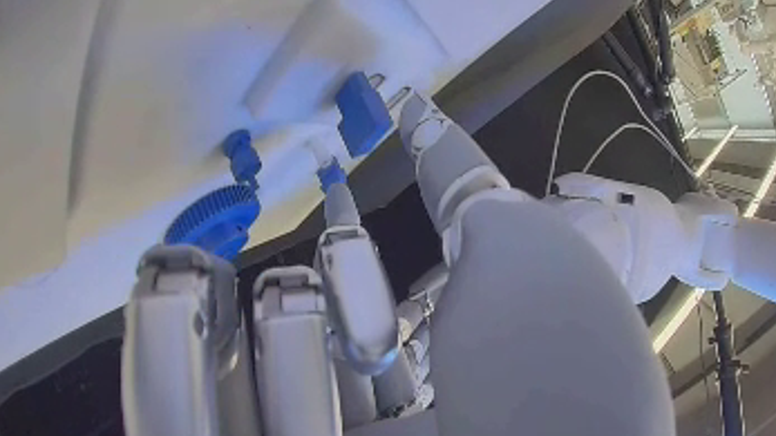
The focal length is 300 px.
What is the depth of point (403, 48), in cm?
14.3
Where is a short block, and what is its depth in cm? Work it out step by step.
Position in the image: (361, 112)
Edges: (344, 83), (377, 149)
Span in pixels = √((377 − 344)² + (149 − 83)²) = 74 px
Real span ≈ 3.1 cm
Distance from the camera = focal length × real span ÷ span in pixels = 300 × 3.1 ÷ 74 = 12.6 cm
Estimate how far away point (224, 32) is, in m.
0.070
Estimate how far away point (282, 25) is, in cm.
8.5
